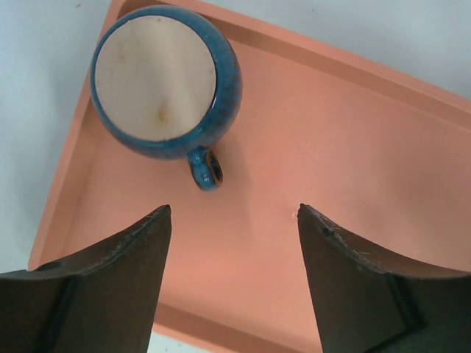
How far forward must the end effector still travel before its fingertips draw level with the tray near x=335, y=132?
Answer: 7.2 centimetres
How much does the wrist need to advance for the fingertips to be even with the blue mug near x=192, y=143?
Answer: 3.2 centimetres
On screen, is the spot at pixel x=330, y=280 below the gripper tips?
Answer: yes
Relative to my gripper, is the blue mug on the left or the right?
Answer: left
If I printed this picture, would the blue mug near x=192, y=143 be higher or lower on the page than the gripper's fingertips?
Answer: higher
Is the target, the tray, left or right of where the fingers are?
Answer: right
